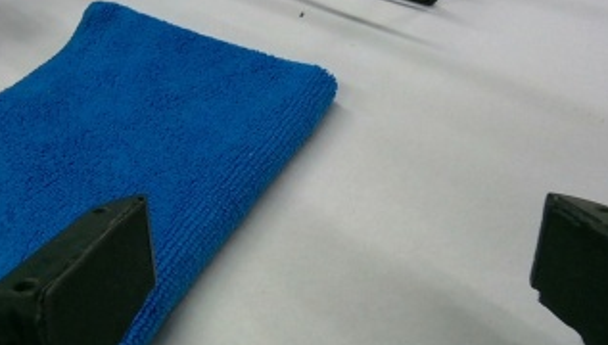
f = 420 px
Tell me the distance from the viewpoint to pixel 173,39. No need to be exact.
about 0.22 m
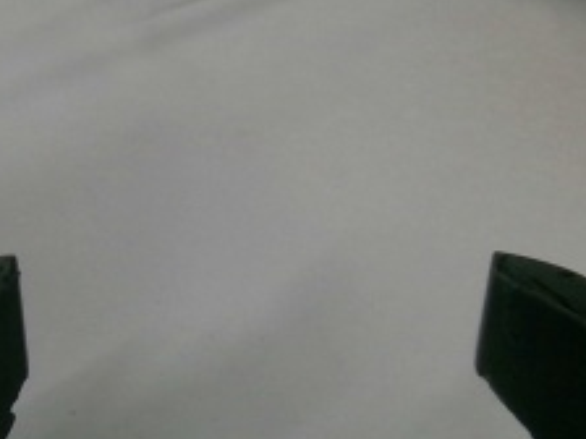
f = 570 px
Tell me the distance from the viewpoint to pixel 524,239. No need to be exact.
about 0.18 m
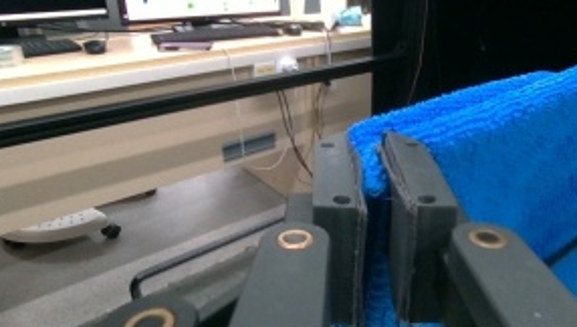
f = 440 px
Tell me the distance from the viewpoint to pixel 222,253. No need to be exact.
about 1.64 m
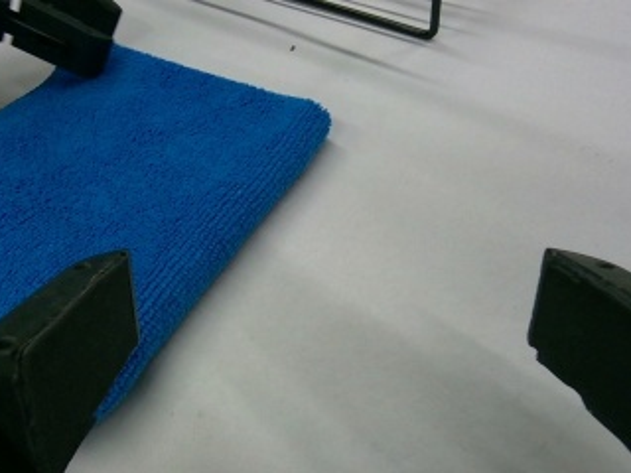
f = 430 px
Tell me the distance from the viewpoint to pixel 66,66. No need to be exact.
about 0.21 m
